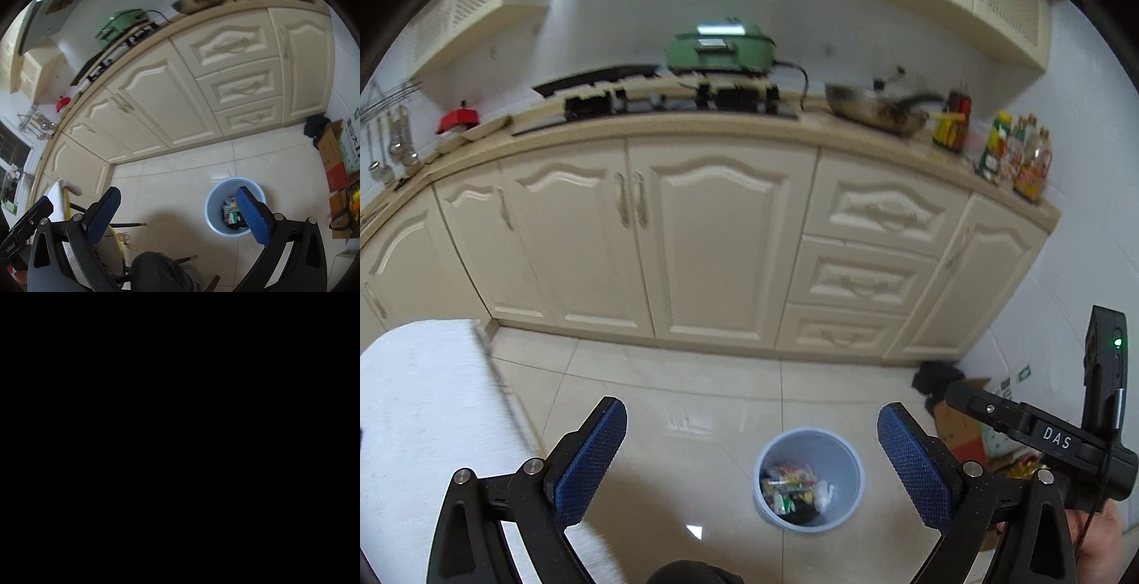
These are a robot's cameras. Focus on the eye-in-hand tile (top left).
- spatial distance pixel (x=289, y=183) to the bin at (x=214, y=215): 18.4 inches
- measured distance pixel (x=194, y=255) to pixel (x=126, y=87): 37.6 inches
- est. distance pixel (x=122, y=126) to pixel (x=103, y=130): 7.1 inches
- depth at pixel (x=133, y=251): 30.7 inches
